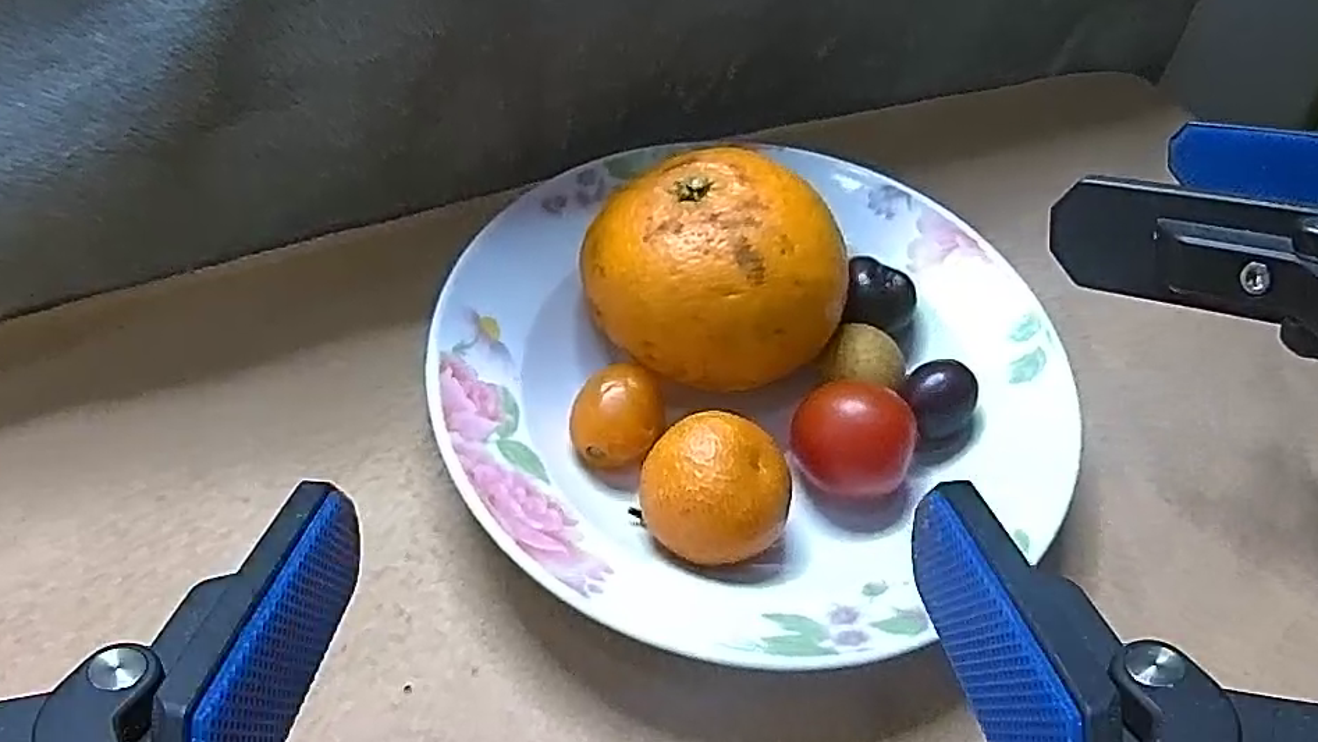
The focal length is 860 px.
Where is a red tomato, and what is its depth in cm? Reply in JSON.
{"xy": [849, 435], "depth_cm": 20.8}
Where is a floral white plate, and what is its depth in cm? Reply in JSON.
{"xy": [517, 340], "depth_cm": 23.5}
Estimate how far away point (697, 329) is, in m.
0.21
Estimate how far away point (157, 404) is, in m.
0.22
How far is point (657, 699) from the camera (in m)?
0.18
